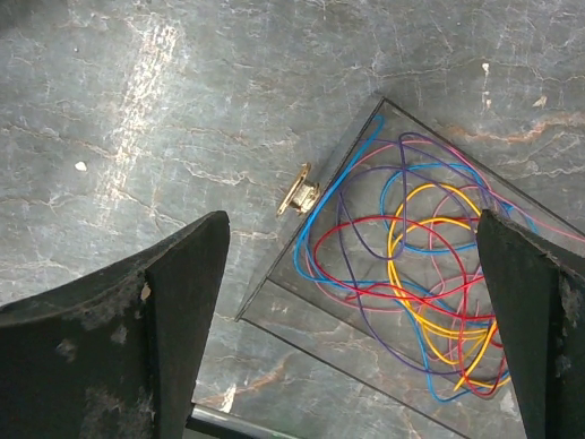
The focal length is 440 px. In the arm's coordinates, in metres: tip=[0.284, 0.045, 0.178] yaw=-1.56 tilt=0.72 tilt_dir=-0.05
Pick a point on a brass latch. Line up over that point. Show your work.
Brass latch: at (303, 195)
Going straight down, the gripper lands at: (339, 154)
Error right in the image ≈ -0.023 m
Error up in the image ≈ -0.020 m
Image right, in the arm's axes = (cos(yaw), sin(yaw)) = (cos(-1.56), sin(-1.56)) = (0.011, -1.000)
Image up, in the arm's axes = (-sin(yaw), cos(yaw)) = (1.000, 0.011)
Move = error right × image right + error up × image up = -0.023 × (0.011, -1.000) + (-0.020) × (1.000, 0.011) = (-0.020, 0.023) m
Goal = tip + move = (0.284, 0.045) + (-0.020, 0.023) = (0.264, 0.068) m
Distance to move = √((-0.020)² + 0.023²) = 0.030 m
Lined up before moving (within 0.02 m)? 0.030 ≥ 0.02, so no
